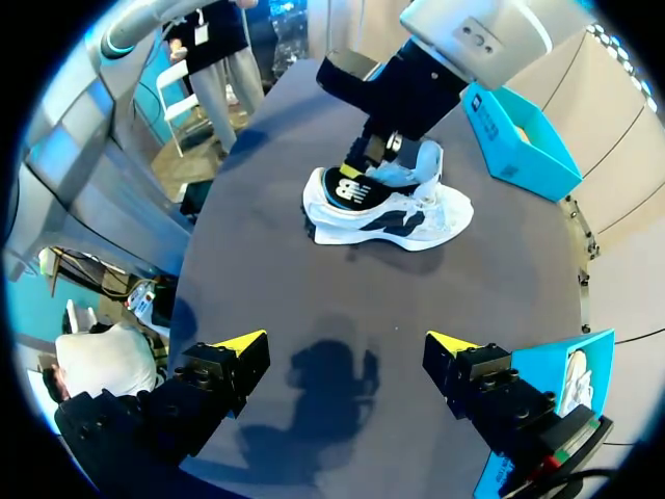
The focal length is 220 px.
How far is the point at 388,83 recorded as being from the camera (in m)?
0.129

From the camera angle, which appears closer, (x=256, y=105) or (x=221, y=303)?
(x=221, y=303)

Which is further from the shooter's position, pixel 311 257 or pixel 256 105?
pixel 256 105

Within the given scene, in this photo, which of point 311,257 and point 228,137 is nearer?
point 311,257

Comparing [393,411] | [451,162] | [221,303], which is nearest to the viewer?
[393,411]

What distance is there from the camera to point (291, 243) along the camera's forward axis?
35.8cm

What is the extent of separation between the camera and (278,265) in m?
0.345

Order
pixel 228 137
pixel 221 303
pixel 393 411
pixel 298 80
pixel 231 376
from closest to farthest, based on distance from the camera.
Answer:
pixel 231 376, pixel 393 411, pixel 221 303, pixel 298 80, pixel 228 137

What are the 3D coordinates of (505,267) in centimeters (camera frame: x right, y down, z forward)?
(31.9, 2.4, 35.8)

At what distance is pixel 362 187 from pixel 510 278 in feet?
1.132

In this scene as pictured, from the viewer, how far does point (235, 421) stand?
25.0 cm

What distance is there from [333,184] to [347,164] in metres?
0.038

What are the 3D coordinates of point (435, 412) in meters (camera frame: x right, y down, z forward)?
(0.145, 0.257, 0.271)

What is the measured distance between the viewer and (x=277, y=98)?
20.12 inches

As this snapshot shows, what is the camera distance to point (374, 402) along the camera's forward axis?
0.912 ft

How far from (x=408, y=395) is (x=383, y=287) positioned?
0.182 meters

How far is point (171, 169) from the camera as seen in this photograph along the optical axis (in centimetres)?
136.6

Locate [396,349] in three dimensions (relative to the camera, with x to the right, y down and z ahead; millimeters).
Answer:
(75, 144, 308)

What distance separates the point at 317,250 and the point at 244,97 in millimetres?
1358

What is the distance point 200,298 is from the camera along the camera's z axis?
1.040 feet

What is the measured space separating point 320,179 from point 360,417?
1.154ft

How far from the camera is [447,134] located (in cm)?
47.7

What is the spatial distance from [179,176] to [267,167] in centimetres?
161.9
